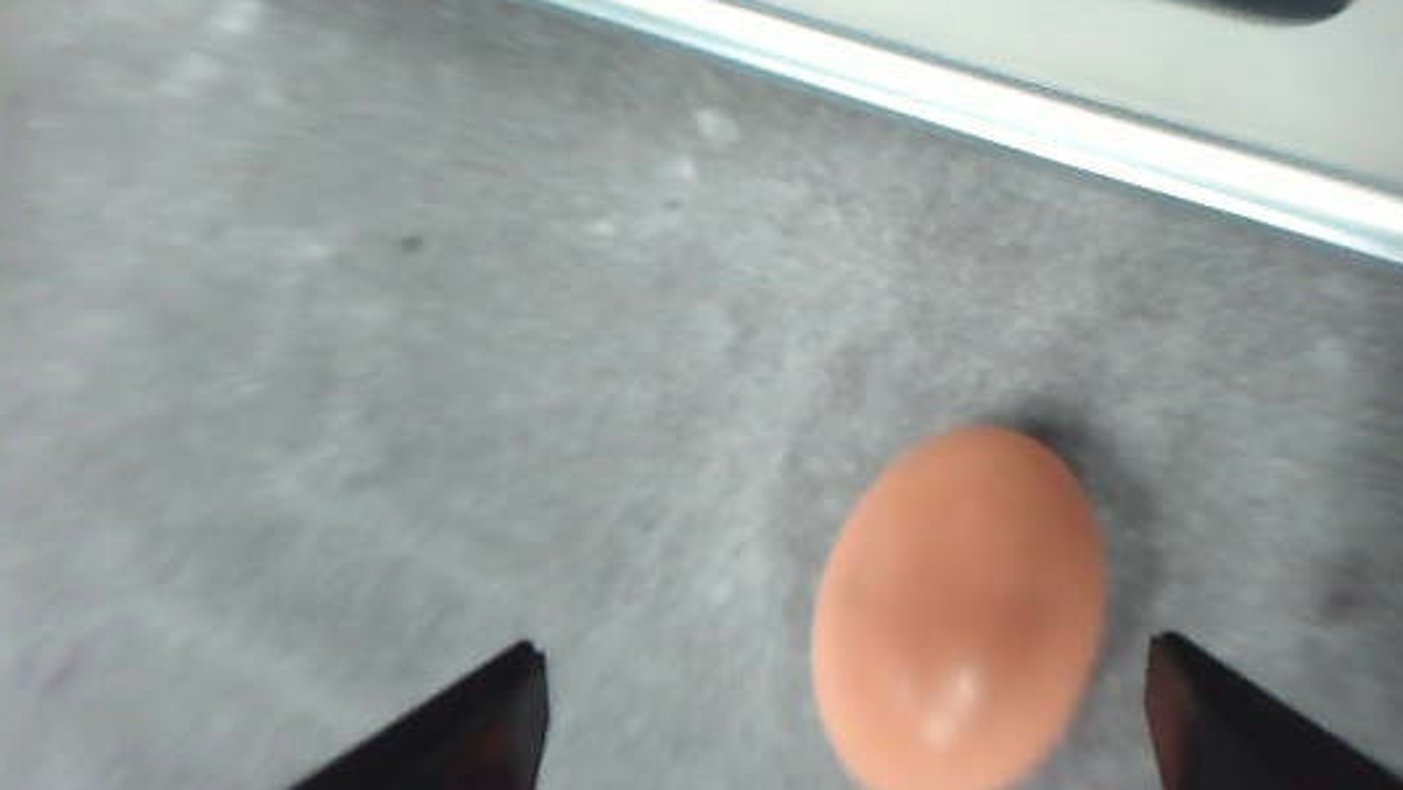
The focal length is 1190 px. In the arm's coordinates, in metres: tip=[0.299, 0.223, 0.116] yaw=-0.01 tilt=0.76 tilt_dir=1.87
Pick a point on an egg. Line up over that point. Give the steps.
Egg: at (957, 616)
Where the gripper would land: (946, 716)
Offset right in the image ≈ 0.002 m
Offset up in the image ≈ 0.014 m
Image right, in the arm's axes = (cos(yaw), sin(yaw)) = (cos(-0.01), sin(-0.01)) = (1.000, -0.010)
Image up, in the arm's axes = (-sin(yaw), cos(yaw)) = (0.010, 1.000)
Move = offset right * image right + offset up * image up = 0.002 * (1.000, -0.010) + 0.014 * (0.010, 1.000) = (0.002, 0.014) m
Goal = tip + move = (0.299, 0.223) + (0.002, 0.014) = (0.301, 0.237) m
Distance to move = sqrt(0.002^2 + 0.014^2) = 0.014 m
Lined up before moving (within 0.02 m)? 0.014 < 0.02, so yes
